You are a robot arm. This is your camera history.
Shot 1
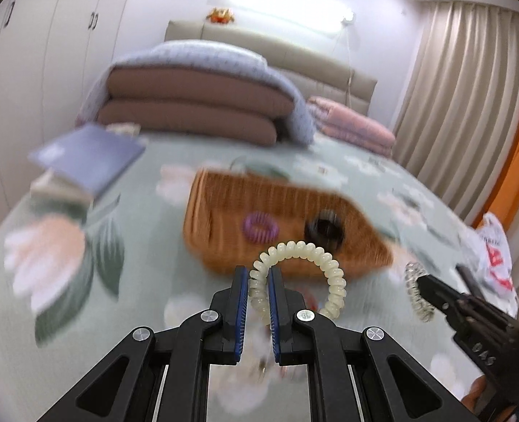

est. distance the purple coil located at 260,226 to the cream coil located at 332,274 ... 0.197 m
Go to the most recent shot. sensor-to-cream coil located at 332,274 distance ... 0.126 m
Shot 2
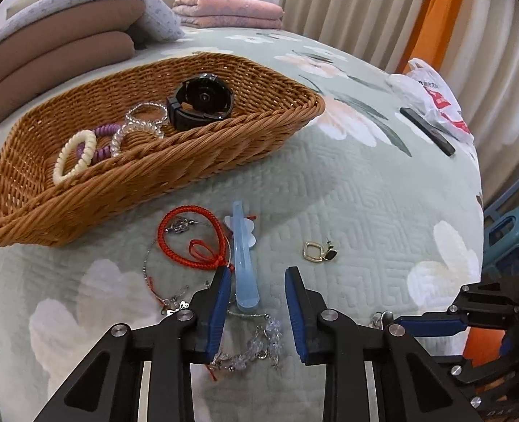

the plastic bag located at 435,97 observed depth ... 0.478 m
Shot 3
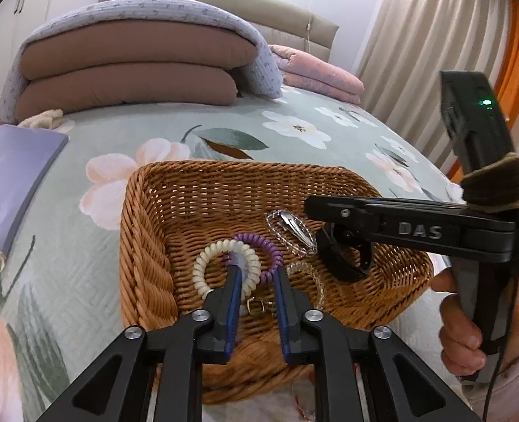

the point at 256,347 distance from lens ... 0.109 m
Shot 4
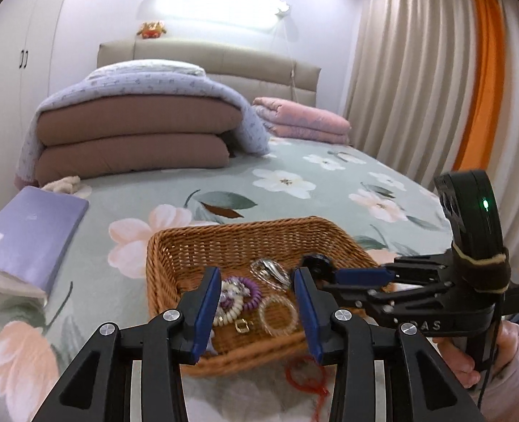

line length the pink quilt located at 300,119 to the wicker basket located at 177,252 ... 1.204 m
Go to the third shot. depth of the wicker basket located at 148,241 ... 0.145 m
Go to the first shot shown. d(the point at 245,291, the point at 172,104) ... 0.660 m
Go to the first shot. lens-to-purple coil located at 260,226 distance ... 0.317 m
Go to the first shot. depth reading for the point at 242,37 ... 1.289 m
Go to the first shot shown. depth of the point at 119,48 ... 1.228 m
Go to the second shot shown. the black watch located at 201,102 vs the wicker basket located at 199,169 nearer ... the wicker basket
